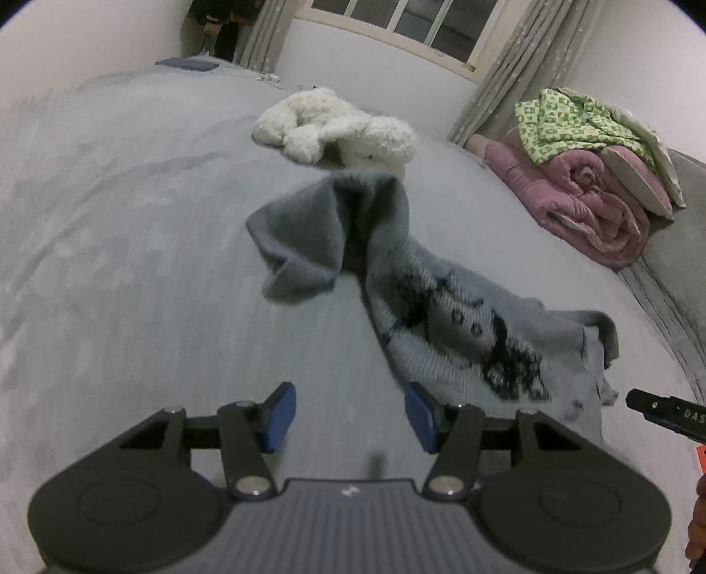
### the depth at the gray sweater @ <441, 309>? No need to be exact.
around 249mm

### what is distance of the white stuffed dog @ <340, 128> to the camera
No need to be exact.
around 438mm

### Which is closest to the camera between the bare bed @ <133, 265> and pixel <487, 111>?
the bare bed @ <133, 265>

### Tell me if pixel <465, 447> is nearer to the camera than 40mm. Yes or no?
no

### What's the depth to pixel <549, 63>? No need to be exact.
around 1500mm

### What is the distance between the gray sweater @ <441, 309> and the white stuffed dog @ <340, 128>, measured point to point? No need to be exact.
around 341mm

